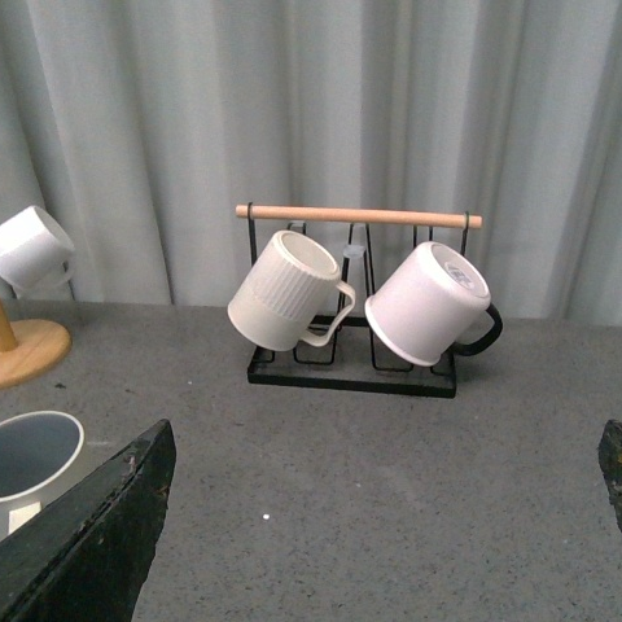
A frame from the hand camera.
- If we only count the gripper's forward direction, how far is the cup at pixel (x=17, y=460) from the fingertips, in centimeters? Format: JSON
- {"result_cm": 18.9}
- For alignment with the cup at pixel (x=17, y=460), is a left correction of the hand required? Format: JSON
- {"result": true}
